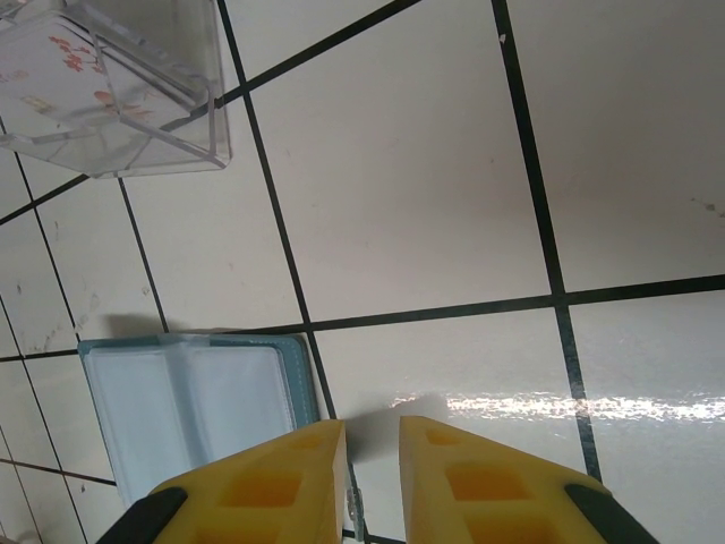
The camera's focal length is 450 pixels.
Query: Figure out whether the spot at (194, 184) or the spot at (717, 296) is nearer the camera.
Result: The spot at (717, 296)
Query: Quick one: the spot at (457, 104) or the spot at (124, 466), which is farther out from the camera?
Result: The spot at (124, 466)
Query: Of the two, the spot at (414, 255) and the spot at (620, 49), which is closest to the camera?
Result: The spot at (620, 49)
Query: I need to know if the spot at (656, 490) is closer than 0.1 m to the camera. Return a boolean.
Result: False
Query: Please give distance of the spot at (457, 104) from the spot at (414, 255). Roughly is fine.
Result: About 0.05 m
